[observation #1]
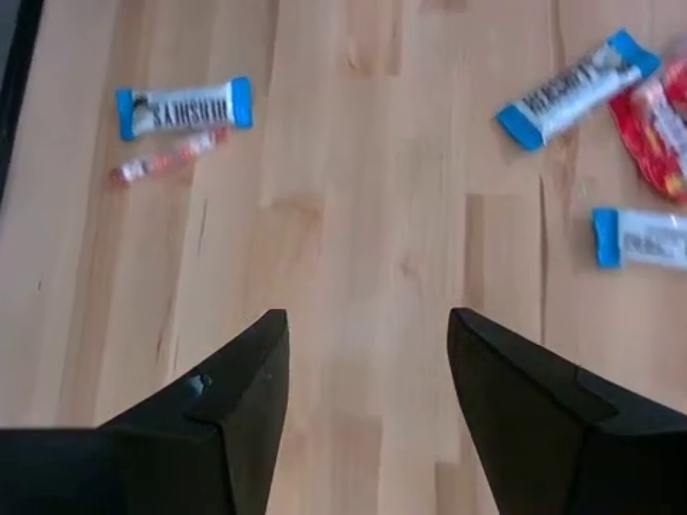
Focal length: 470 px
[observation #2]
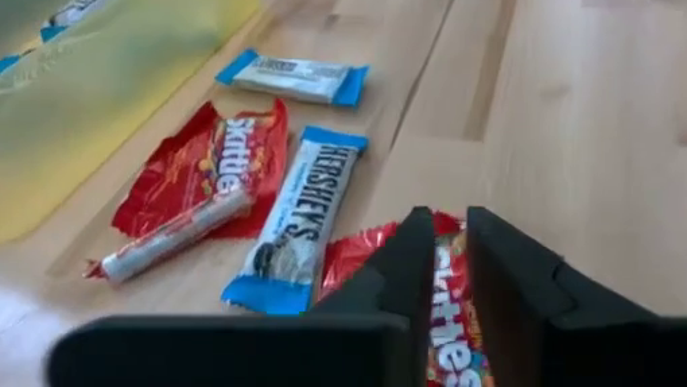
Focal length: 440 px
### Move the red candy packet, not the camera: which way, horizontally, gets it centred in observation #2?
Right.

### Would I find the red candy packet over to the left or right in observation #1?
Right.

